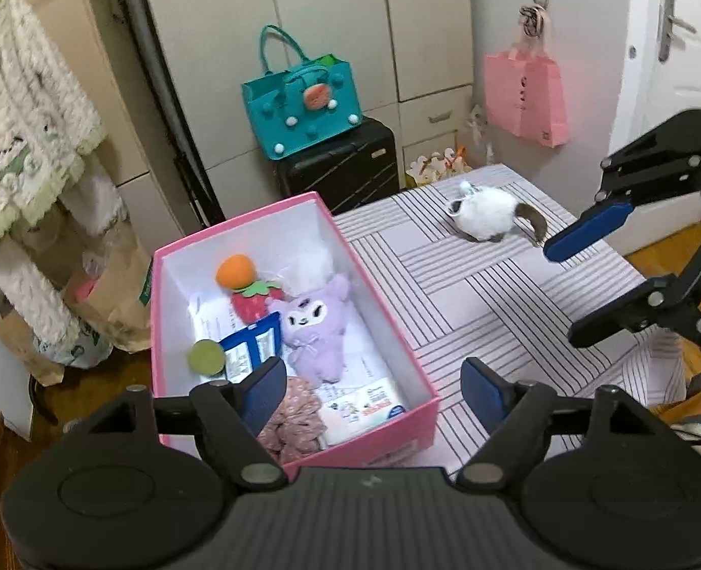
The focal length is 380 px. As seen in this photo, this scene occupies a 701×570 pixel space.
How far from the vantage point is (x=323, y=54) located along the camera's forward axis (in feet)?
3.250

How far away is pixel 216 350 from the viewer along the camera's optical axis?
15.39 inches

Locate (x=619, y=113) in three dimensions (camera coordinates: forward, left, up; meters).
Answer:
(0.737, -0.705, 0.450)

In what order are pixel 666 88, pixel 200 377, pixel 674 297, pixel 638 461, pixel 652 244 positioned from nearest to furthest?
pixel 638 461, pixel 674 297, pixel 200 377, pixel 666 88, pixel 652 244

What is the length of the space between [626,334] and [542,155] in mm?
953

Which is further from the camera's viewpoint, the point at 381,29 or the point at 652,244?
the point at 652,244

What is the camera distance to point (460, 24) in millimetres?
1074

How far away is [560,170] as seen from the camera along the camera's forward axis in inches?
41.40

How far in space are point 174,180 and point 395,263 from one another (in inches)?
43.34

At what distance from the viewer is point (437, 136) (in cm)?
137.7

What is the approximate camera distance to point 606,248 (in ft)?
1.457

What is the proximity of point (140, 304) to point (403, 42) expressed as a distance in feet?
3.841

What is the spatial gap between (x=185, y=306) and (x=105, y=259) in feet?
2.386

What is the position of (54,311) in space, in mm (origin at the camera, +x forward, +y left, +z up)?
(698, 708, -68)

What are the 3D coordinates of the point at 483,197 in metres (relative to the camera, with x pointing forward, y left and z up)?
(0.450, -0.168, 0.110)

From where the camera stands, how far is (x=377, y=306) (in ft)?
1.034

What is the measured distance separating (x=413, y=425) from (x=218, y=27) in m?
1.055

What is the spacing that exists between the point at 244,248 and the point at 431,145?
1171 millimetres

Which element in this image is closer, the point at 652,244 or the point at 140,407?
the point at 140,407

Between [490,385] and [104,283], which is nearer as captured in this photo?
[490,385]

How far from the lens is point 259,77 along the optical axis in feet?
3.138

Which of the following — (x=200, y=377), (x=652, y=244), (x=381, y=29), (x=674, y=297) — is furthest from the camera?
(x=652, y=244)

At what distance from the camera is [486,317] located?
40.6 centimetres
